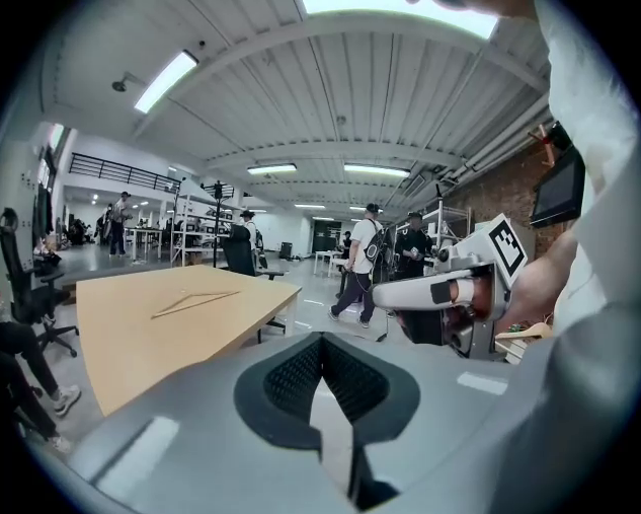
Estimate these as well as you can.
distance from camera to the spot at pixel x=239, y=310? It's roughly 0.57 m from the lens.
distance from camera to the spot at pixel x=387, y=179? It's roughly 3.61 m from the lens.
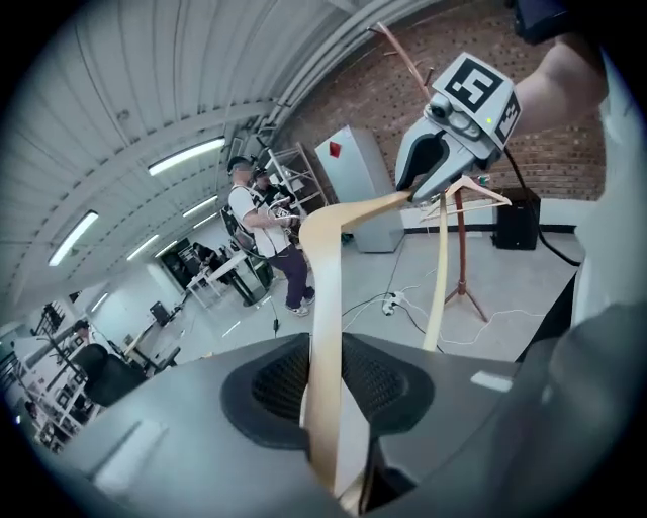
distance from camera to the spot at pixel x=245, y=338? It's roughly 1.70 m from the lens.
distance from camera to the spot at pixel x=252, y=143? It's roughly 2.61 m from the lens.
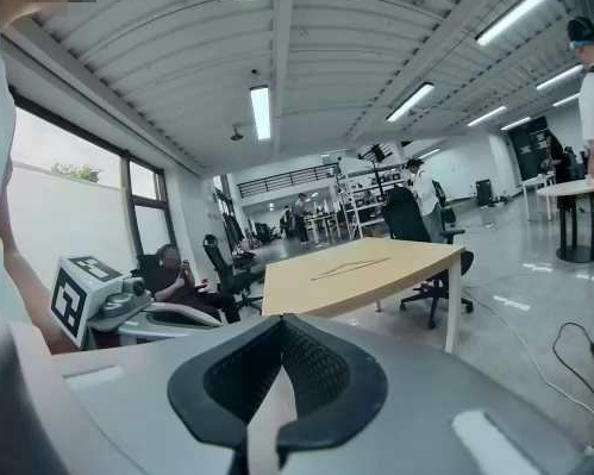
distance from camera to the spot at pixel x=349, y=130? It's roughly 3.95 m from the lens.
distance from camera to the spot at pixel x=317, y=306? It's roughly 0.65 m from the lens.
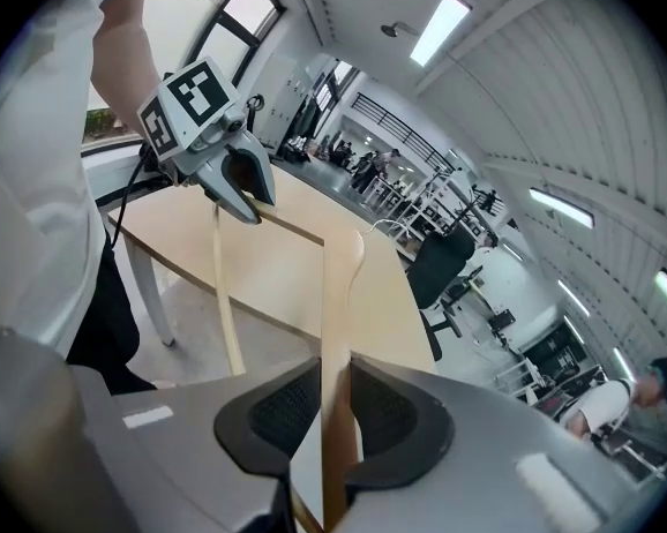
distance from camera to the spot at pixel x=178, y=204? It's roughly 0.38 m from the lens.
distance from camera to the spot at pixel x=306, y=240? It's roughly 0.60 m from the lens.
